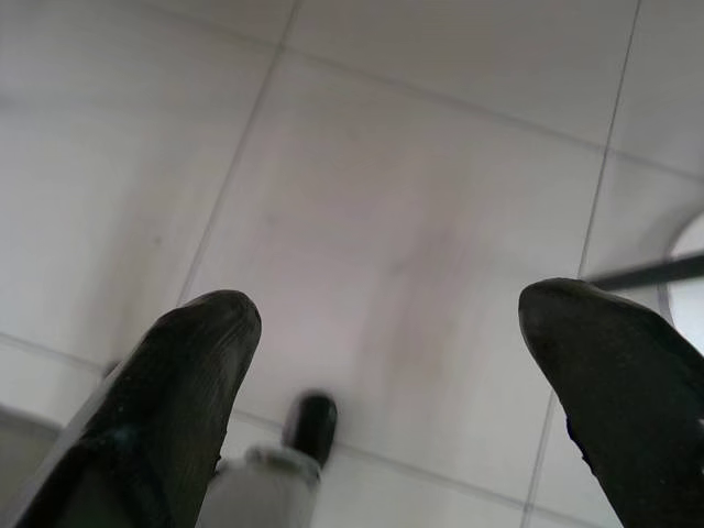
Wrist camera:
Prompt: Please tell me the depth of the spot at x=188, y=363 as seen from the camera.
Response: 68 mm

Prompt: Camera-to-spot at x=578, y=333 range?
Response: 79 mm

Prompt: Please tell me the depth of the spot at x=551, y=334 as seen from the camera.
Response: 90 mm

